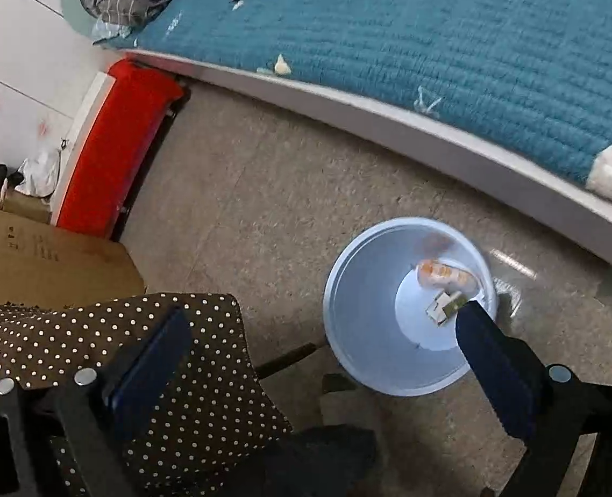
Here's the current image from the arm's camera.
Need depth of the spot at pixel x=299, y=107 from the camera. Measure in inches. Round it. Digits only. 21
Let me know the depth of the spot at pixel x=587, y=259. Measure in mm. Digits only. 480
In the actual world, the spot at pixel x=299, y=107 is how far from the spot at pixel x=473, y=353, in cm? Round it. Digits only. 51
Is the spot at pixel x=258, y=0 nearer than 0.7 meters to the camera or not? yes
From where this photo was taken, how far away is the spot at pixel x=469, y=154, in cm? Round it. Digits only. 29
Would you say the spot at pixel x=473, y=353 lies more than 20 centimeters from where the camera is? no
